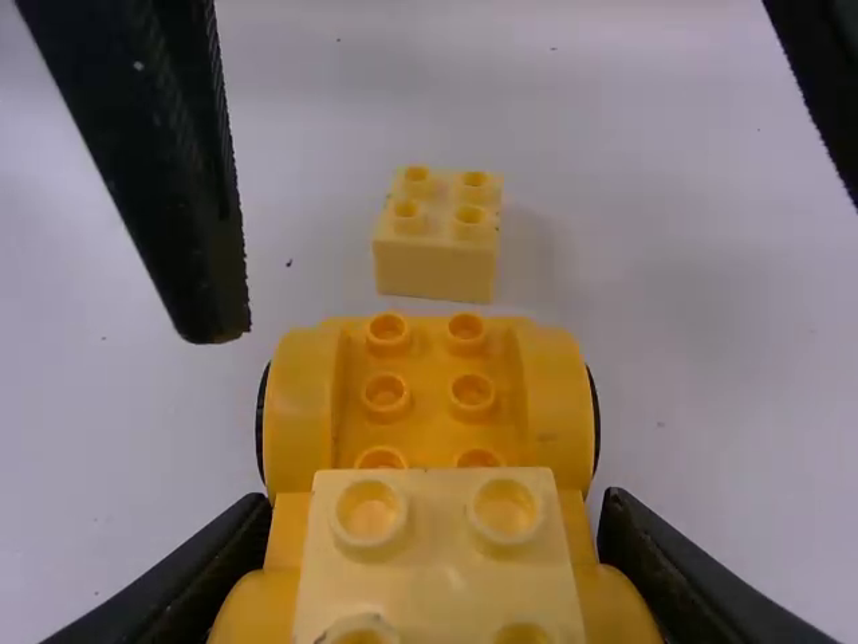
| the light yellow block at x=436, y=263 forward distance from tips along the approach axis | 2.5 in. |
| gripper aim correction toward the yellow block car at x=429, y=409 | 0.0 in to the left, then 0.7 in up. |
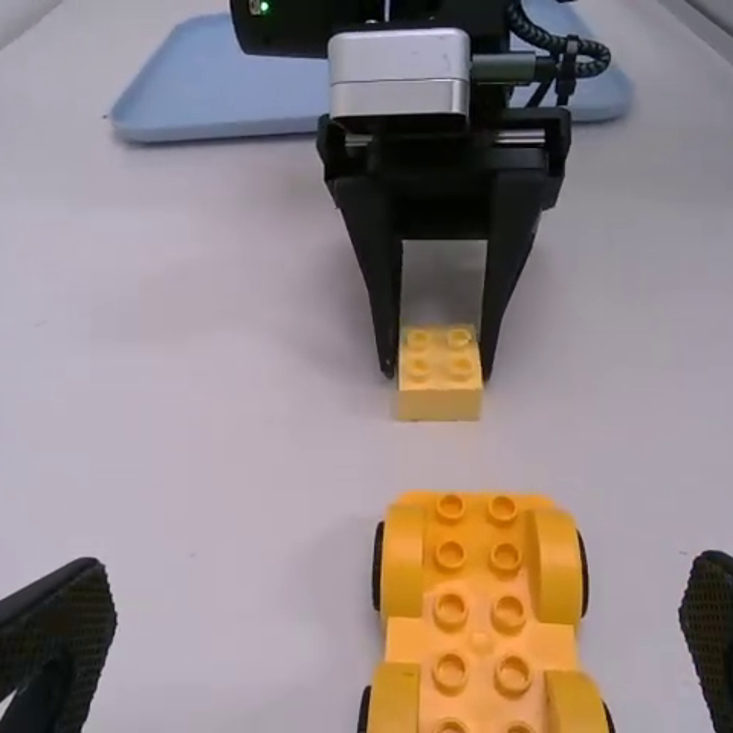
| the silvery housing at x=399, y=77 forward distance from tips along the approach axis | 4.8 in. |
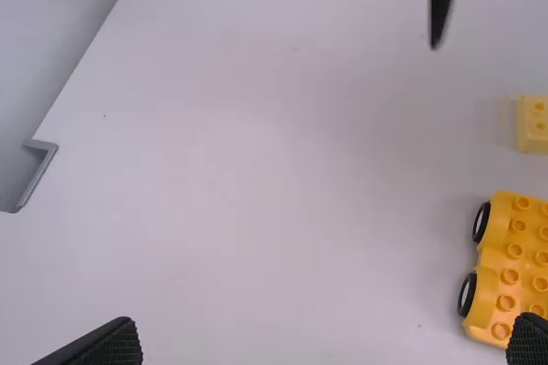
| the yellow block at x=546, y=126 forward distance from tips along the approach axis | 7.5 in. |
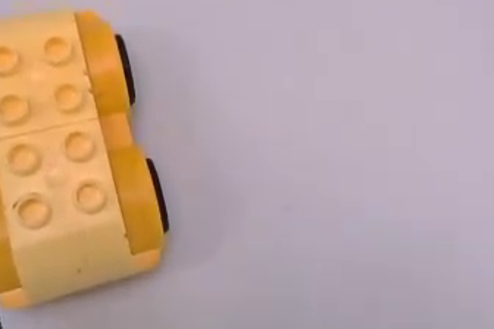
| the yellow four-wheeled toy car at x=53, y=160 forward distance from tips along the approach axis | 3.0 in. |
